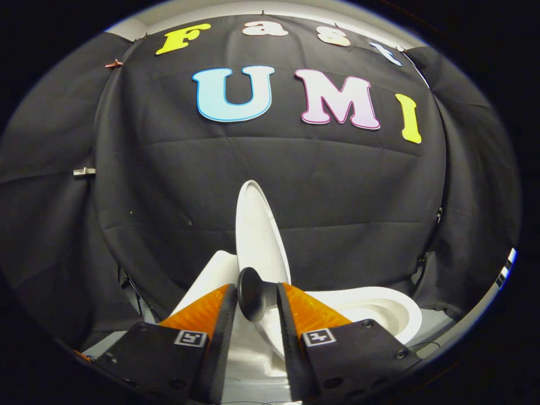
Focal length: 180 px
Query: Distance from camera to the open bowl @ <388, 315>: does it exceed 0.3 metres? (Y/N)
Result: Y
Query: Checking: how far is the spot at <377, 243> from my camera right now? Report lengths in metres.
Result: 0.756
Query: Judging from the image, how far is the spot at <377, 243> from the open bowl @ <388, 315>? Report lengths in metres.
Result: 0.422
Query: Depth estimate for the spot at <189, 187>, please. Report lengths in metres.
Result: 0.633
